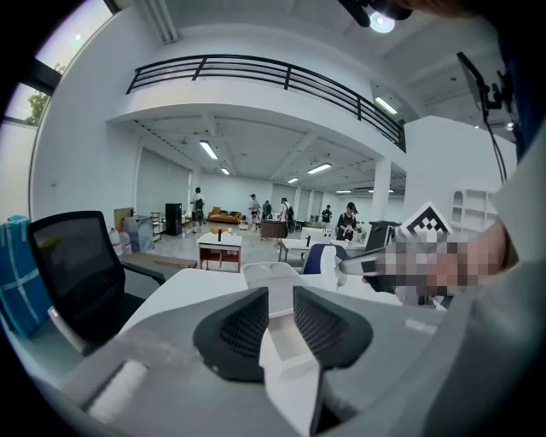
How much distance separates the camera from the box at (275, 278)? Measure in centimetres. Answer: The camera is 41.5 cm from the box at (275, 278).
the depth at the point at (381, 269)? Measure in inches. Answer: Looks like 6.3 in.
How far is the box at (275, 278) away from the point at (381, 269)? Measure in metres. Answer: Around 0.327 m.
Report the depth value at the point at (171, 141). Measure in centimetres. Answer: Depth: 266.4 cm.
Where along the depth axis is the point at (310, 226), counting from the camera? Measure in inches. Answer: That's 190.6 in.
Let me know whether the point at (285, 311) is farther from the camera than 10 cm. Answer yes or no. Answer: Yes.
